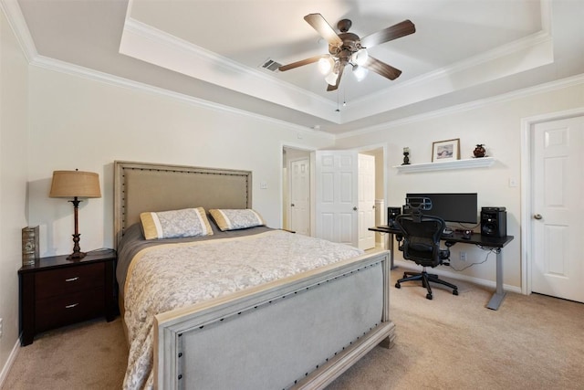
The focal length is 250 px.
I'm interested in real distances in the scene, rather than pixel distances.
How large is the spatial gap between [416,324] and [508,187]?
214cm

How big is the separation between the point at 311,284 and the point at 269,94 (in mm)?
2669

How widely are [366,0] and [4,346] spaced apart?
11.6ft

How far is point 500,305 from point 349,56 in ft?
9.76

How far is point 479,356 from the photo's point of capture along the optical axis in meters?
1.86

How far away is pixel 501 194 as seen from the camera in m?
3.17

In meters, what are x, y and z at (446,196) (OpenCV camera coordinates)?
(2.12, 0.03, 3.48)

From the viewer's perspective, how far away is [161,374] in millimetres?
934

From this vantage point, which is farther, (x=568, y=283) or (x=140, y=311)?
(x=568, y=283)

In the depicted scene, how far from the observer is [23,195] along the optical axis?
7.06ft

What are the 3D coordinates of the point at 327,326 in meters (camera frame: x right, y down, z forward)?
(0.21, 0.80, 1.55)

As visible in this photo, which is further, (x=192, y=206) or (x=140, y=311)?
(x=192, y=206)

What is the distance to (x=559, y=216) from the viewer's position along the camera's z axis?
2.86m

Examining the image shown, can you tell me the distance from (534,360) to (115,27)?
400cm

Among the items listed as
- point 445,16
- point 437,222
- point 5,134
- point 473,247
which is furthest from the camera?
point 473,247

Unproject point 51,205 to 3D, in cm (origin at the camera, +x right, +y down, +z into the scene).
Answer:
(-231, 11, 244)

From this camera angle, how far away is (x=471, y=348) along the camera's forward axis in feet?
6.43

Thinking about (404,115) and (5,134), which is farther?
(404,115)

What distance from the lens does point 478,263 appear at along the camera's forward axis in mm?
3352

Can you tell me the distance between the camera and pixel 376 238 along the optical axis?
19.4 feet

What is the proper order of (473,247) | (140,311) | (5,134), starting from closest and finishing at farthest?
(140,311) → (5,134) → (473,247)

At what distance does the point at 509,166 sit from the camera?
3117 millimetres

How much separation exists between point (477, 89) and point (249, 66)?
2.70 meters
